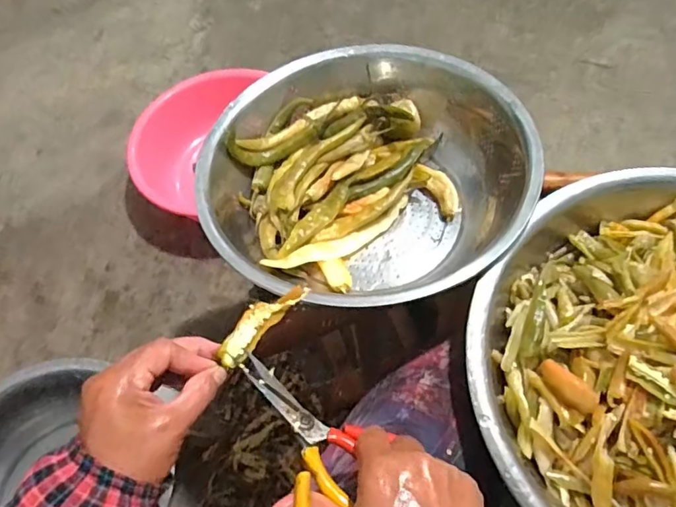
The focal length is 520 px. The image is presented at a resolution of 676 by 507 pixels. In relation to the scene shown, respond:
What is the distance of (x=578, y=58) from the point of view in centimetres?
129.4

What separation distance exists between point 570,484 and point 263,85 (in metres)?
0.51

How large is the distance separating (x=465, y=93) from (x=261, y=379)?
0.40 m

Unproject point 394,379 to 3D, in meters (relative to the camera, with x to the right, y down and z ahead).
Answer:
(0.052, 0.117, 0.478)

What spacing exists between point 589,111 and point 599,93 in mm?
64

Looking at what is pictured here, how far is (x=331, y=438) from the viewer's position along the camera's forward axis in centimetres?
36.4

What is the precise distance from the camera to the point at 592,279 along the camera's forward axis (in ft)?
1.48

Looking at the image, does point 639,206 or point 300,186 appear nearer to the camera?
point 639,206

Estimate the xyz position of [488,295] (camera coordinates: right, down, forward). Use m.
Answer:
(0.129, 0.036, 0.444)

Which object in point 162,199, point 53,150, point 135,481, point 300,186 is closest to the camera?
point 135,481

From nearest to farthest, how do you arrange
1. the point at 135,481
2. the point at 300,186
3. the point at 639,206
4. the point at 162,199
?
the point at 135,481 < the point at 639,206 < the point at 300,186 < the point at 162,199

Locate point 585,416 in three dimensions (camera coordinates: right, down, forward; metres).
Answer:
(0.195, 0.129, 0.408)

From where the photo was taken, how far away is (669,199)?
1.612ft

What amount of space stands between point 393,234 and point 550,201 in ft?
0.57

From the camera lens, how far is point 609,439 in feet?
1.31

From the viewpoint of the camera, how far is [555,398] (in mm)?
421

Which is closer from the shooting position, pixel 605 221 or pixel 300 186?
pixel 605 221

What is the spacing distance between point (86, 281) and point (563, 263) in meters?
0.88

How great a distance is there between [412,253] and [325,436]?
260 millimetres

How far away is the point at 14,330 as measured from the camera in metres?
0.97

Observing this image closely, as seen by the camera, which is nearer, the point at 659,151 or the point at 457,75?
the point at 457,75

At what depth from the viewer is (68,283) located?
1020mm

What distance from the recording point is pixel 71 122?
126.0 cm
